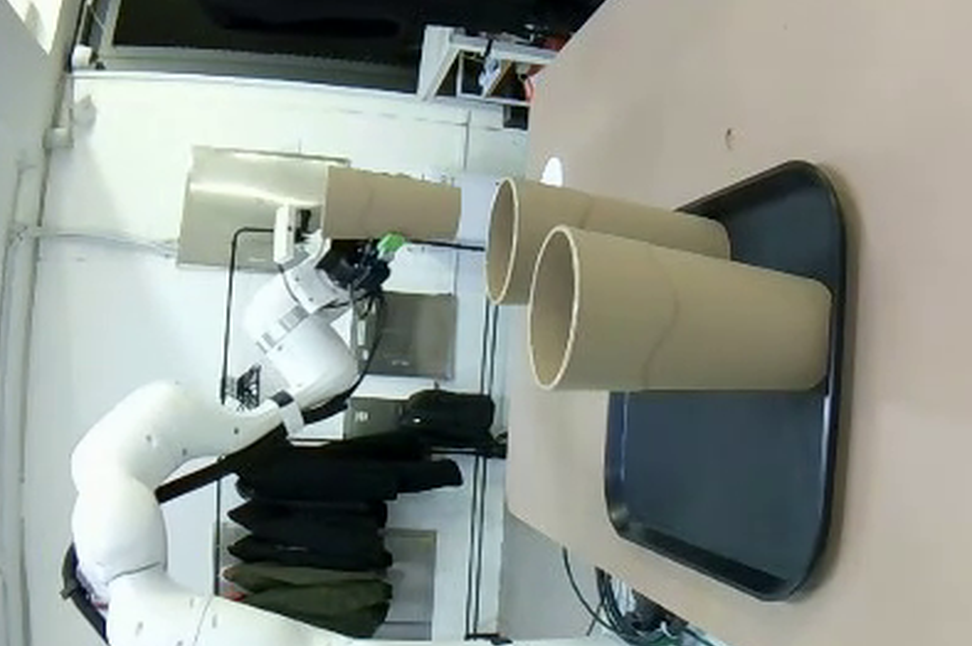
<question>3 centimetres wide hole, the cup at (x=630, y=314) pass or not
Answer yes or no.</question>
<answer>No.</answer>
